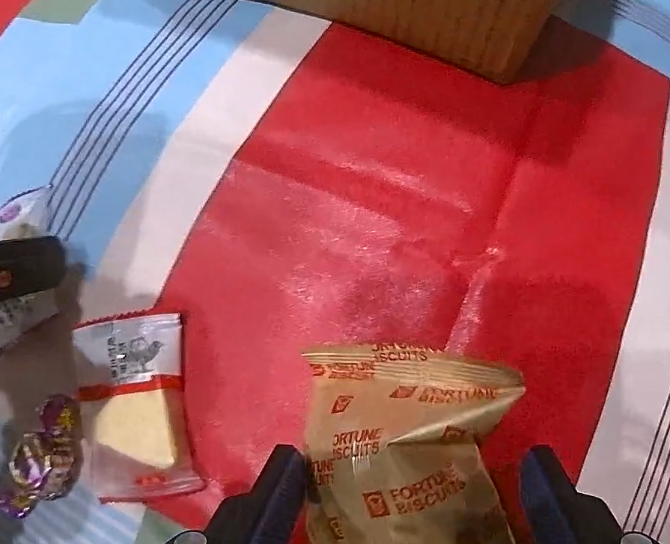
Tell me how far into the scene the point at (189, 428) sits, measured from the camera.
about 141 millimetres
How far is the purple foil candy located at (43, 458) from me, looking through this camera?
about 127 millimetres
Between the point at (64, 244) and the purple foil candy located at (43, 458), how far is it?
about 81 millimetres
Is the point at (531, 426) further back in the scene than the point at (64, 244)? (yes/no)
no
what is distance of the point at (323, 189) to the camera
about 162 millimetres
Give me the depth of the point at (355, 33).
about 183 millimetres
